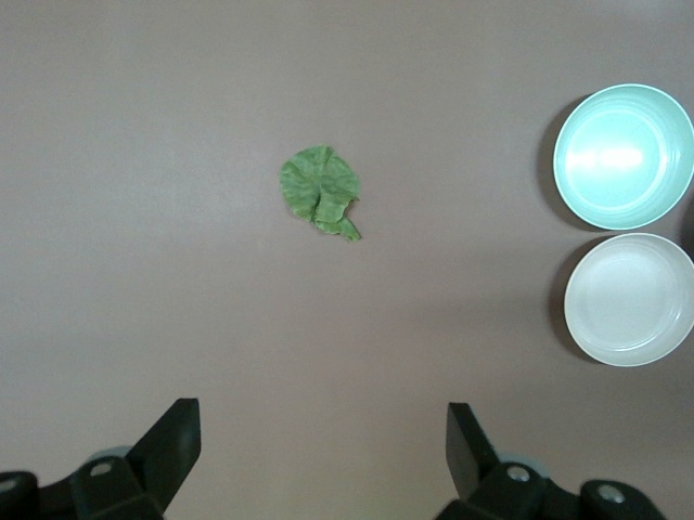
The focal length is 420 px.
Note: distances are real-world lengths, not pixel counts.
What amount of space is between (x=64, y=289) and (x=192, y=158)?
28.1cm

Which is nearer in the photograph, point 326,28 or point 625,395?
point 326,28

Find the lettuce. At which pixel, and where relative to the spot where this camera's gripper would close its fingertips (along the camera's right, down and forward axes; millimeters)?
(319, 193), offset (-34, -165, 441)

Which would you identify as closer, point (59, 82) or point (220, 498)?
point (59, 82)

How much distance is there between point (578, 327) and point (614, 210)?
179 millimetres

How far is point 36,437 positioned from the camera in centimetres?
66.1

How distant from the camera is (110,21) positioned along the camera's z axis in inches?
22.86

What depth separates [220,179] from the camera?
0.609m

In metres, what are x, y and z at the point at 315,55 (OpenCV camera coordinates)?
(-0.050, -0.293, 0.587)

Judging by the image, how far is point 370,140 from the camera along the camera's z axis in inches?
23.70

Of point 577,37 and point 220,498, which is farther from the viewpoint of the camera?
point 220,498

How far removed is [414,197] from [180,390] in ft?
1.525

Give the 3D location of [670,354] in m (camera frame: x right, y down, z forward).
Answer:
(0.495, 0.140, 0.644)

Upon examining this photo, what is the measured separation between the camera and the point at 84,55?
58.6 cm

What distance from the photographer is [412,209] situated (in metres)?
0.615

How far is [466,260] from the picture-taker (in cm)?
62.5

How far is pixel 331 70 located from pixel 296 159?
133 mm

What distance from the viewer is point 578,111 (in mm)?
575
